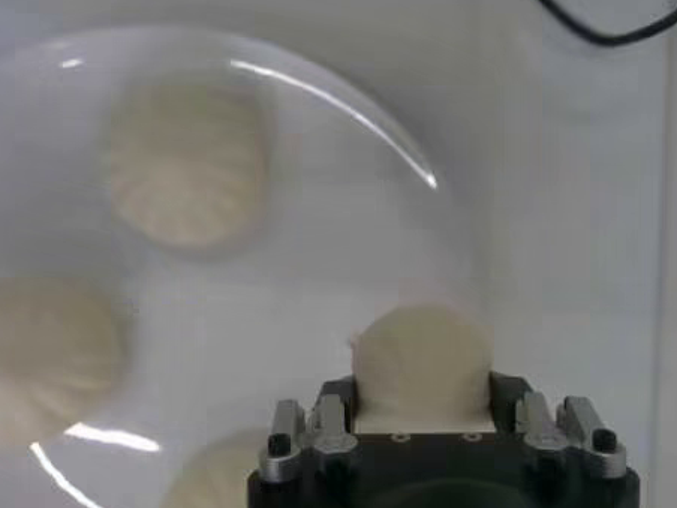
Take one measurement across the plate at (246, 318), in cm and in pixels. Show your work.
Real size ≈ 22.1 cm
Opposite edges: (199, 30), (199, 448)
Size in pixels = 448 − 30 = 418 px
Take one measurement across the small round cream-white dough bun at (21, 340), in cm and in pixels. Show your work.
Real size ≈ 8.1 cm
Opposite edges: (21, 279), (21, 445)
Size in pixels = 445 − 279 = 166 px
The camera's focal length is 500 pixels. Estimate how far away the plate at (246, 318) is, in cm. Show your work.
Depth = focal length × real size / size in pixels = 500 × 22.1 / 418 = 26.4 cm
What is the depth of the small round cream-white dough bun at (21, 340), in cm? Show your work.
Depth = focal length × real size / size in pixels = 500 × 8.1 / 166 = 24.4 cm
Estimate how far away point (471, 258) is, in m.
0.29
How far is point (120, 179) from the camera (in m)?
0.25
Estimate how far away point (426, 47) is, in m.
0.30
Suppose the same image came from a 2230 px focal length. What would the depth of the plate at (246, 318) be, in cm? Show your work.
Depth = focal length × real size / size in pixels = 2230 × 22.1 / 418 = 117.9 cm
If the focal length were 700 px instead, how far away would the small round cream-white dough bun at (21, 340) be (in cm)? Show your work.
Depth = focal length × real size / size in pixels = 700 × 8.1 / 166 = 34.2 cm
